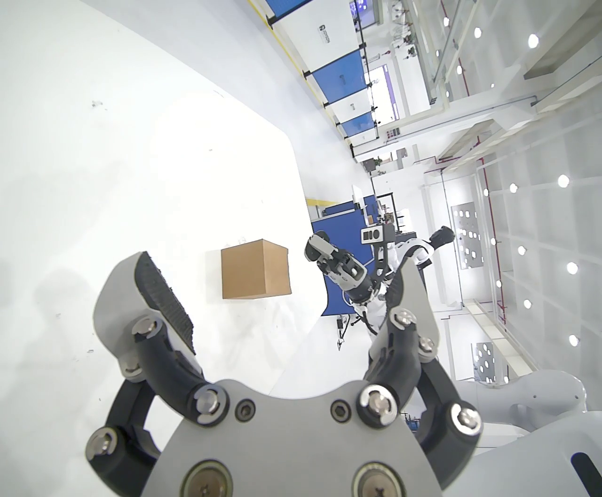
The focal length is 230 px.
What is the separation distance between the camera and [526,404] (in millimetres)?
431

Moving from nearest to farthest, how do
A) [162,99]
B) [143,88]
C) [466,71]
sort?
[143,88]
[162,99]
[466,71]

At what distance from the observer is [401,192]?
6694 millimetres

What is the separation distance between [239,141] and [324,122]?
189.13 inches

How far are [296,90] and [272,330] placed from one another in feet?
12.85

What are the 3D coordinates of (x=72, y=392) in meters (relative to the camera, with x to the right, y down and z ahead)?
(-0.181, 0.112, 0.167)

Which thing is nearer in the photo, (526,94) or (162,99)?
(162,99)

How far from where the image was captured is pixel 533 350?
5281 millimetres

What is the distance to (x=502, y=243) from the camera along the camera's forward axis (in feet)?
19.46

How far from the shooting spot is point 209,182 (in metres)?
0.36

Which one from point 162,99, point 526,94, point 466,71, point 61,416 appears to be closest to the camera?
point 61,416

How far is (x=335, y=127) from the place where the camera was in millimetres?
5373

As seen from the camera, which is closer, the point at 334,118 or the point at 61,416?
the point at 61,416

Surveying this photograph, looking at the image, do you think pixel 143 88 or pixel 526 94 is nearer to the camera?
pixel 143 88

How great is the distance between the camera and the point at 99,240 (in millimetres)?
209

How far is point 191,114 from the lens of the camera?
1.158ft

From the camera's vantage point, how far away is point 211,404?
0.180 feet

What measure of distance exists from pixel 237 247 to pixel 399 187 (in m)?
7.44

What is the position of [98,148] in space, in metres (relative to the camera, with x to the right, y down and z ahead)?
(-0.200, -0.109, 0.219)

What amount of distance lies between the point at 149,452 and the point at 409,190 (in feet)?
25.27

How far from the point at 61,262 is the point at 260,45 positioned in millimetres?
3287

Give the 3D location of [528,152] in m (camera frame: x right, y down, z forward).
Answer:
(5.587, -2.439, 4.884)

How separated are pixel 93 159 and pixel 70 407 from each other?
0.23 meters
